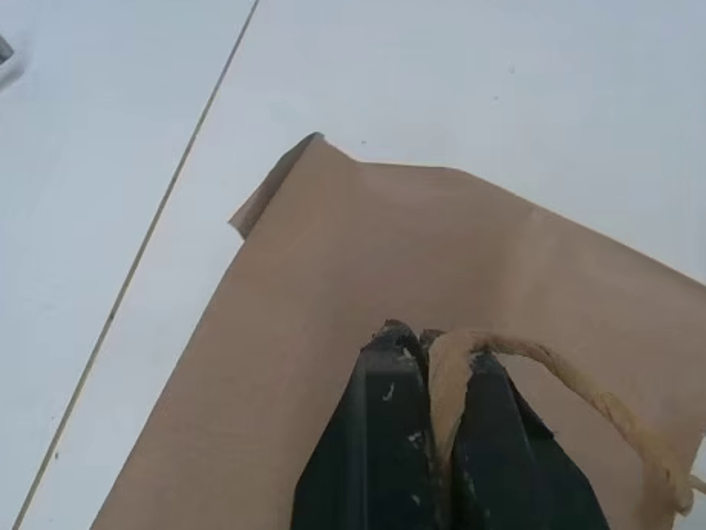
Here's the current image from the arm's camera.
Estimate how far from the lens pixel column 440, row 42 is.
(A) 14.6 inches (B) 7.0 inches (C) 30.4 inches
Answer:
A
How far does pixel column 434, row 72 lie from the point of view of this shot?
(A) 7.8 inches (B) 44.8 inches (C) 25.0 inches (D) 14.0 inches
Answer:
D
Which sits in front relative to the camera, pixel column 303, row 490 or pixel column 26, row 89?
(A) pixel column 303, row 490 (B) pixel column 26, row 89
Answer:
A
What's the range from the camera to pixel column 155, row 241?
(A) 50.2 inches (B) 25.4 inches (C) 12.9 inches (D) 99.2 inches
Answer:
C
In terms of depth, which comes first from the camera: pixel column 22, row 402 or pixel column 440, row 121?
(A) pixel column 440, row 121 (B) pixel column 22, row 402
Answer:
B
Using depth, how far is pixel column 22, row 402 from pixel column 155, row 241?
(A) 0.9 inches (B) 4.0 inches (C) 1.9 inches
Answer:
B
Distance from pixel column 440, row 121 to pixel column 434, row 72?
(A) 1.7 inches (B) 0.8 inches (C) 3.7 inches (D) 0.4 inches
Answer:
A
